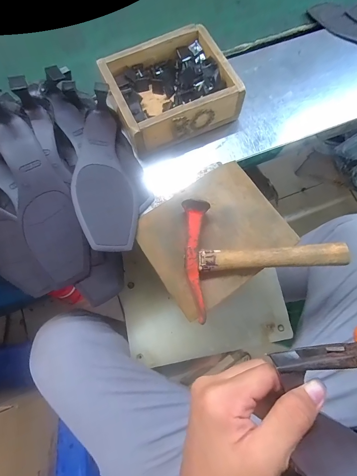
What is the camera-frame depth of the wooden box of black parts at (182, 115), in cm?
42.7
